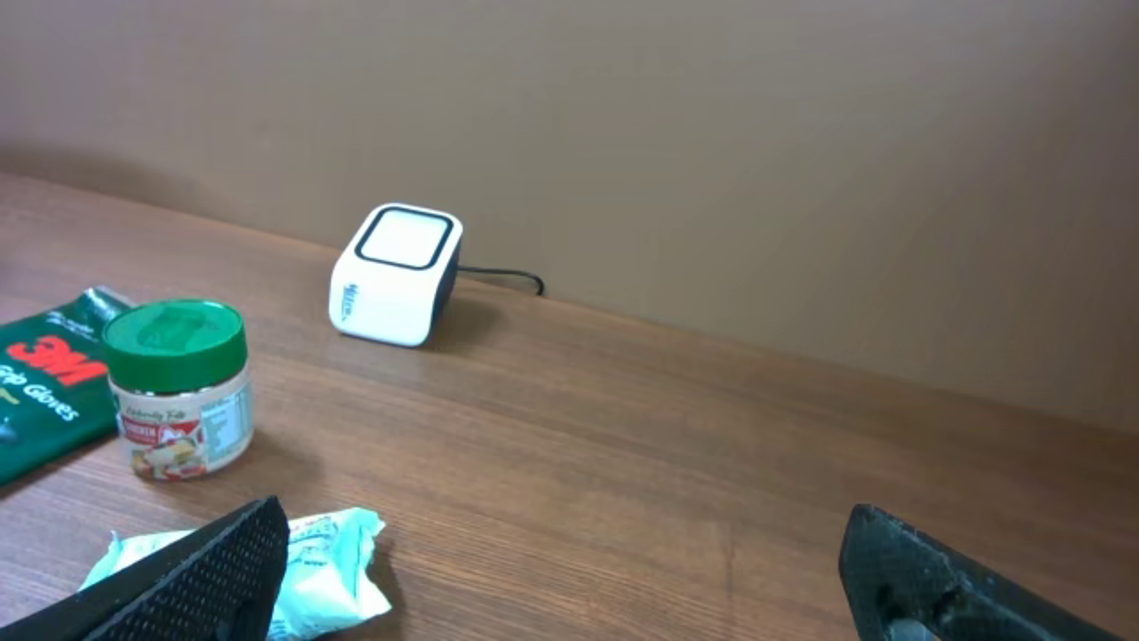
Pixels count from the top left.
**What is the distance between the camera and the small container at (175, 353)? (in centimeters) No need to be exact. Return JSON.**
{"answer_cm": 29}

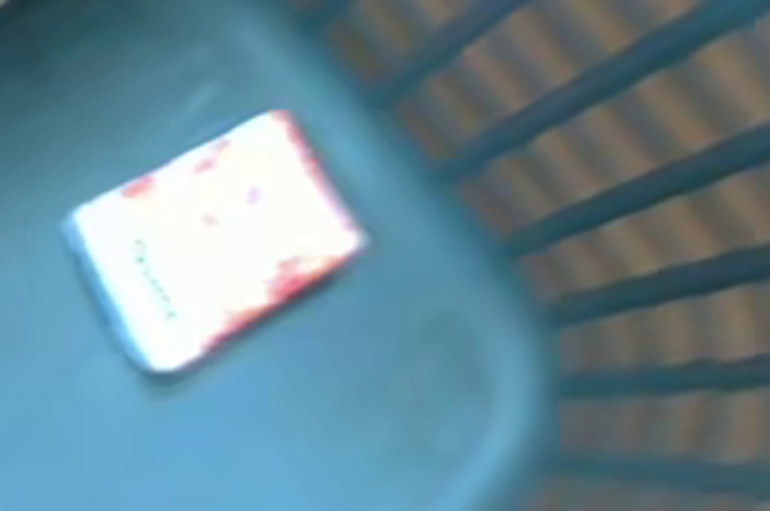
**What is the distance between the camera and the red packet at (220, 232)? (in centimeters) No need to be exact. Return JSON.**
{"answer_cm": 30}

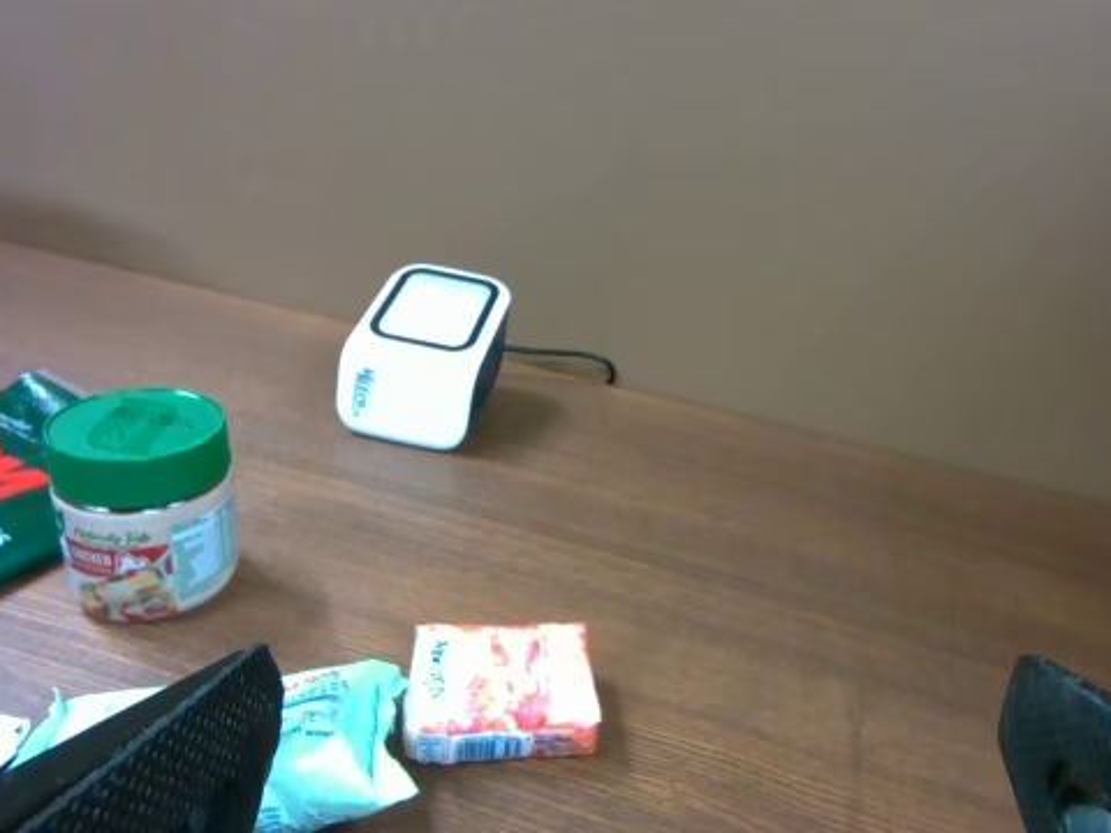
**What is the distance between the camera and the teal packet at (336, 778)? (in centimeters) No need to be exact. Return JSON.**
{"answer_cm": 24}

